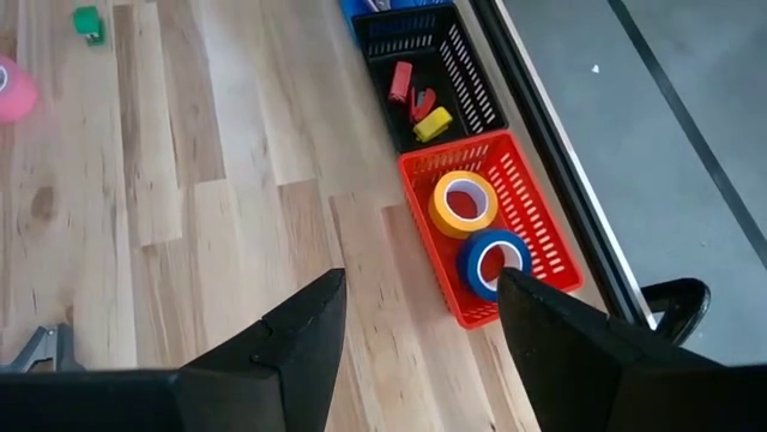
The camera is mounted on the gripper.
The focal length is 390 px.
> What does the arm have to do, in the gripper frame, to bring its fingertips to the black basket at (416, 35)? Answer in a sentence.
Measured from the fingertips in gripper coordinates, the black basket at (416, 35) lies 0.7 inches right, 3.6 inches up and 14.5 inches forward.
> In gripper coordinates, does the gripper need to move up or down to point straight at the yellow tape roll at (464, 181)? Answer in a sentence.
To aim directly at the yellow tape roll at (464, 181), the end effector must shift, in its own frame, down.
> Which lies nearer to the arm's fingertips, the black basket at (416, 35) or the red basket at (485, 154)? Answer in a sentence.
The hand is nearer to either the black basket at (416, 35) or the red basket at (485, 154), and that one is the red basket.
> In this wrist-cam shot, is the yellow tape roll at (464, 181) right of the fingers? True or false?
True
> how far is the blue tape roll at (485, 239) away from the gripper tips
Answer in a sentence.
Right now, the blue tape roll at (485, 239) is 9.1 inches from the gripper tips.
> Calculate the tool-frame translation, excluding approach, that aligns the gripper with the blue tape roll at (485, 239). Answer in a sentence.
In the end effector's frame, pointing the fingers straight at the blue tape roll at (485, 239) calls for a shift of 2.8 inches right and 3.1 inches down.
